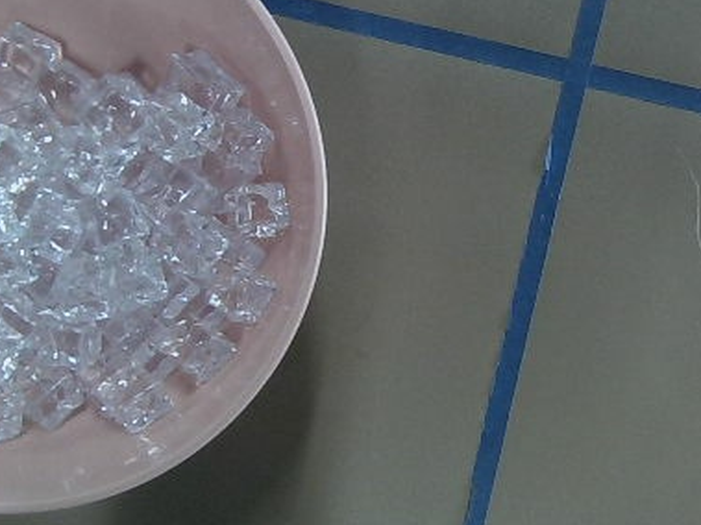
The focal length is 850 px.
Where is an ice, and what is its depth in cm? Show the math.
Position in the image: (63, 256)
Edges: (73, 63), (73, 415)
Apparent size = 415 - 63 = 352 px
Actual size ≈ 13.8 cm
Depth = focal length * actual size / apparent size = 850 * 13.8 / 352 = 33.3 cm
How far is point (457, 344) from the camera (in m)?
0.368
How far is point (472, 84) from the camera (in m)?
0.368
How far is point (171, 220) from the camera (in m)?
0.324
